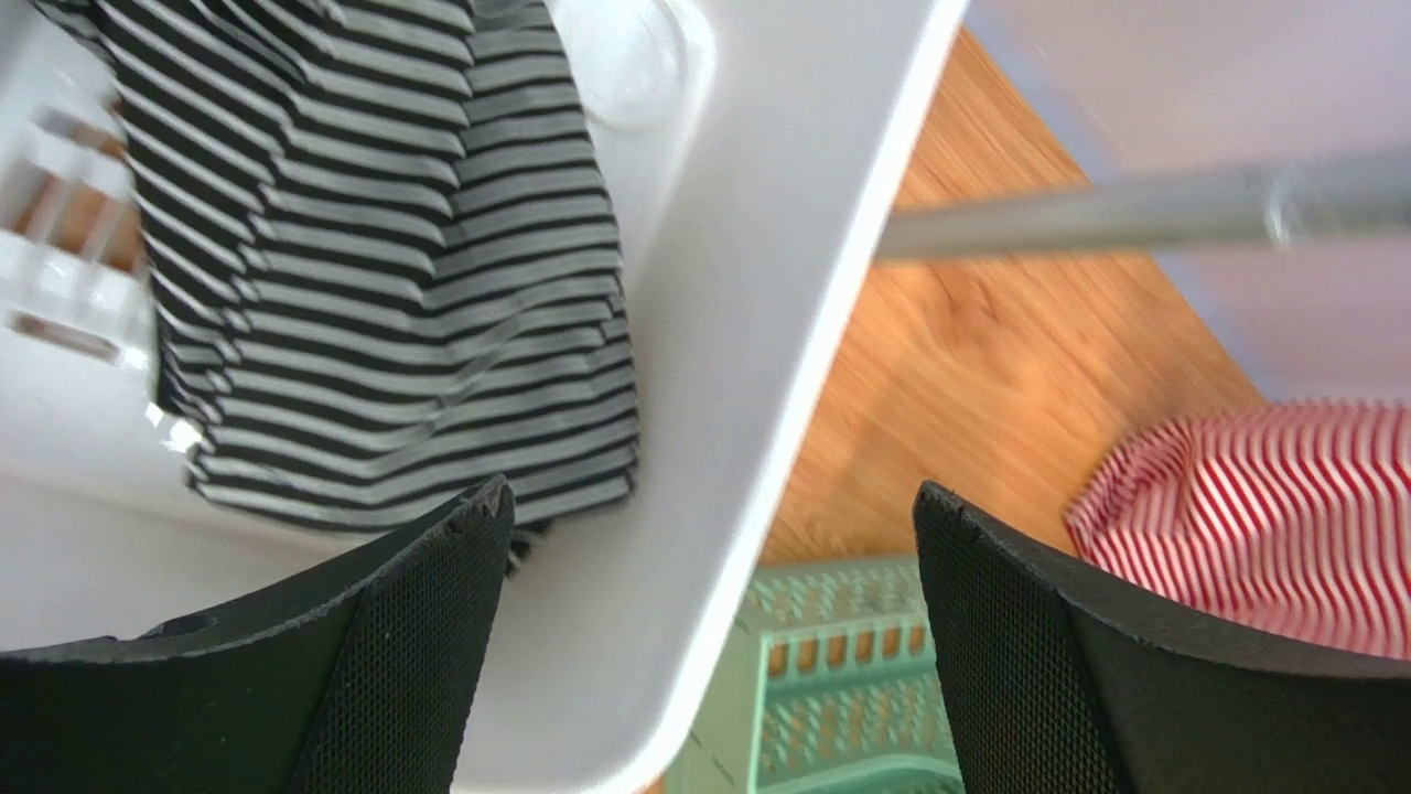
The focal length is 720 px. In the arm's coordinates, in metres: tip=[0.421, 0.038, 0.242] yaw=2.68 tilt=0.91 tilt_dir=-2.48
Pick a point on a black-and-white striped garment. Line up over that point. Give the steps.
Black-and-white striped garment: at (379, 227)
Going straight down, the gripper lands at: (537, 427)
Error right in the image: about -0.051 m
Error up in the image: about 0.069 m
Image right, in the arm's axes = (cos(yaw), sin(yaw)) = (cos(2.68), sin(2.68)) = (-0.895, 0.445)
Image up, in the arm's axes = (-sin(yaw), cos(yaw)) = (-0.445, -0.895)
Move = error right * image right + error up * image up = -0.051 * (-0.895, 0.445) + 0.069 * (-0.445, -0.895) = (0.015, -0.084) m
Target = tip + move = (0.421, 0.038) + (0.015, -0.084) = (0.436, -0.046) m
Distance to move = sqrt(0.015^2 + (-0.084)^2) = 0.085 m
Already lined up (within 0.02 m)? 0.085 >= 0.02, so no
